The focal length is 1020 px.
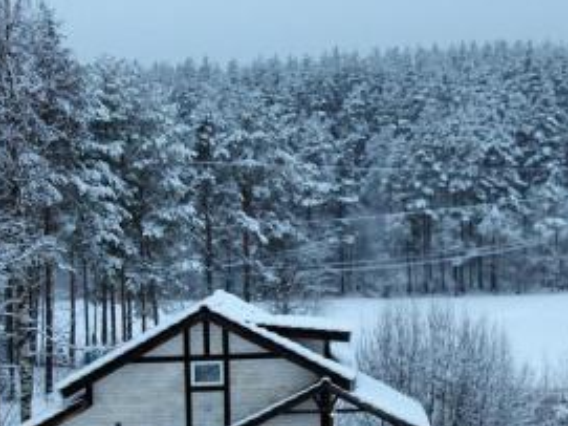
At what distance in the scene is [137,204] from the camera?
3573 centimetres

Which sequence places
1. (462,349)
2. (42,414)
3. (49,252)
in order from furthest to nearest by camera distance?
(462,349) > (42,414) > (49,252)

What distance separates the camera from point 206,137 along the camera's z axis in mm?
42053

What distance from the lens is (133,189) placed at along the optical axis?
34836 millimetres

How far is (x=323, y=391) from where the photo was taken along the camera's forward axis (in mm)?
20738

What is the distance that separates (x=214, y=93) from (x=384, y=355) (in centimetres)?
2885

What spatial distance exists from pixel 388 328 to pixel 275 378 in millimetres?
5656

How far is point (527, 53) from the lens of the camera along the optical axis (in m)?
73.7

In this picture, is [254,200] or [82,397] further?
[254,200]

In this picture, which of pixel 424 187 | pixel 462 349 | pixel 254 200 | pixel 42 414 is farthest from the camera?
pixel 424 187

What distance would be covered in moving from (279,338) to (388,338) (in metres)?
5.50

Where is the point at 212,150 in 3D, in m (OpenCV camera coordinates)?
(-2.84, -2.53, 41.73)

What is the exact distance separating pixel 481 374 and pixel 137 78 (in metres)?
21.5

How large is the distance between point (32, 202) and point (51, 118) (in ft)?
17.0

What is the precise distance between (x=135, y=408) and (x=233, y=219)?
19313mm

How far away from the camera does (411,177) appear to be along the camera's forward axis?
59483mm

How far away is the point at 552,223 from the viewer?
5933cm

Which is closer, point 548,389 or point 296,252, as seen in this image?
point 548,389

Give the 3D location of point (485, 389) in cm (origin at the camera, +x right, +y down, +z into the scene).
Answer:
(478, 419, 2399)

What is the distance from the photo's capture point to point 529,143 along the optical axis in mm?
64530

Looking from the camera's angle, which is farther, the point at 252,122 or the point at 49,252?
the point at 252,122

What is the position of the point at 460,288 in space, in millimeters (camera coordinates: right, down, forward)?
(10253, 4395, 58983)

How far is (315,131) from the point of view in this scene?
2348 inches
